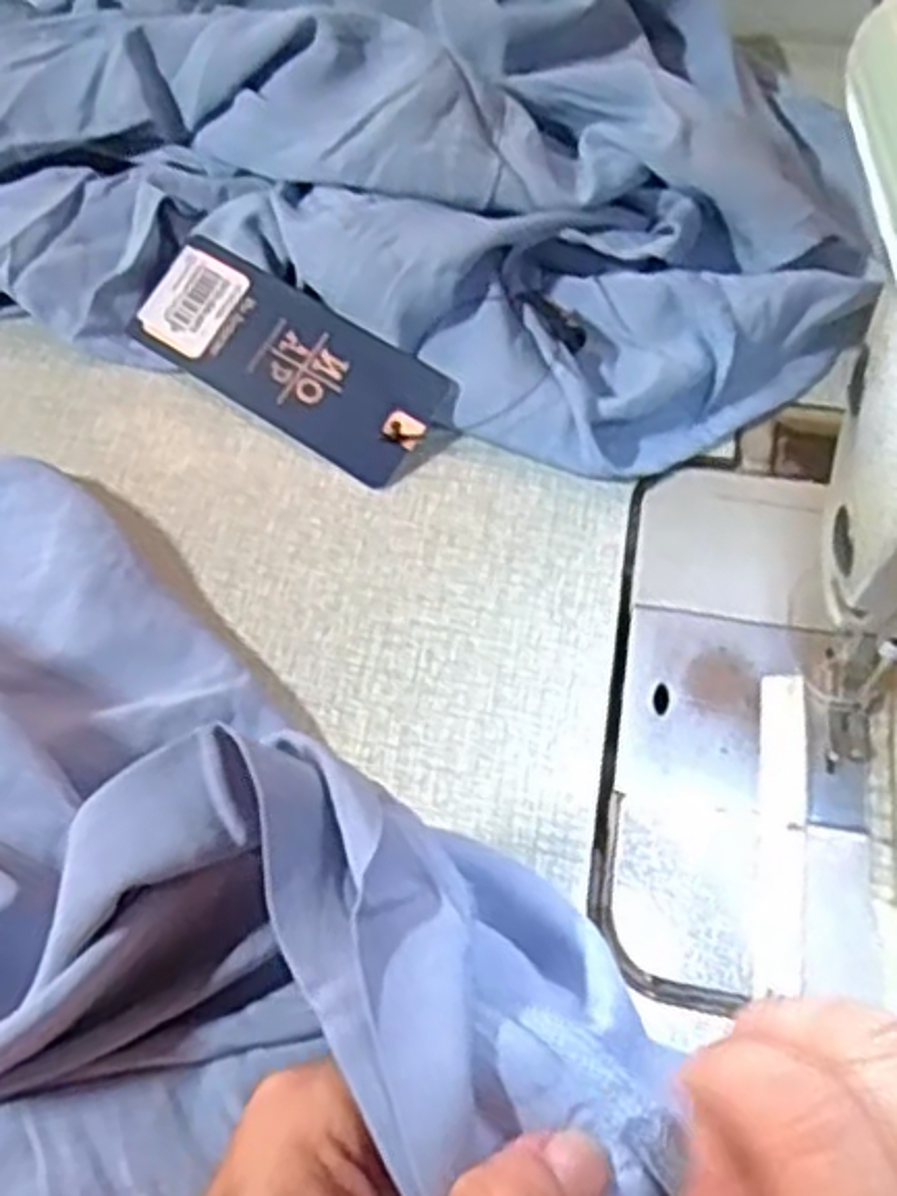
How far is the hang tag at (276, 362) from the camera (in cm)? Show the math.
Edge pixels: (162, 274), (428, 440)
True span ≈ 11.0 cm
Span in pixels = √((428 - 162)² + (440 - 274)²) = 314 px
Focal length ≈ 1200 px
Distance = focal length × true span / span in pixels = 1200 × 11.0 / 314 = 42.0 cm
